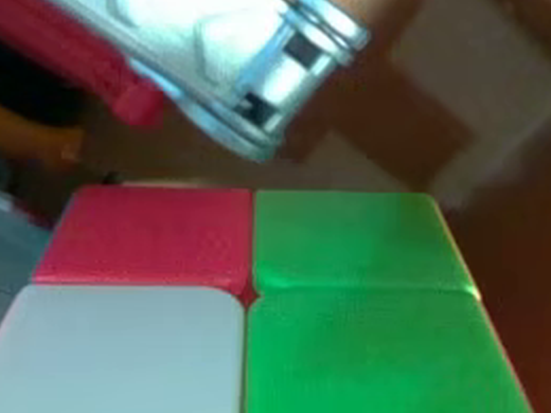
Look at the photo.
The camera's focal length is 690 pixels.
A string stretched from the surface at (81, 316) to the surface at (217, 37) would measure 3.4 centimetres.
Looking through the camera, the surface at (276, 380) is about 6.2 centimetres away.
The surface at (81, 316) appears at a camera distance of 6.8 centimetres.
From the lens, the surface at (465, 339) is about 6.7 centimetres away.
